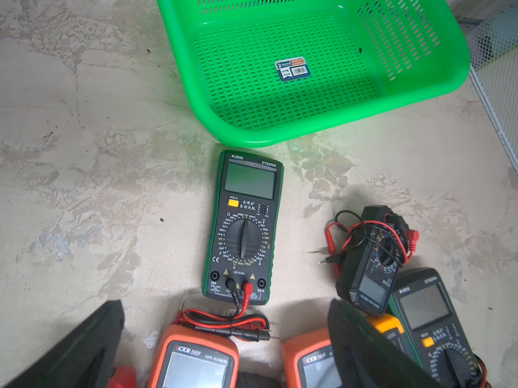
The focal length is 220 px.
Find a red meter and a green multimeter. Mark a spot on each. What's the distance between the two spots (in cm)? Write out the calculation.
Red meter: pixel (197, 357), depth ≈ 20.8 cm
Green multimeter: pixel (240, 253), depth ≈ 25.1 cm
Gap in the image plane ≈ 9.2 cm
Depth gap = 25.1 − 20.8 = 4.3 cm
Distance = √(gap in the image plane² + depth gap²) = √(9.2² + 4.3²) = 10.2 cm
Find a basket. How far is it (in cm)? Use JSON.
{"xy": [289, 68], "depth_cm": 34.2}
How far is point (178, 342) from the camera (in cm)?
20.8
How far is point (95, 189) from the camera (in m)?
0.261
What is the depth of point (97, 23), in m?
0.310
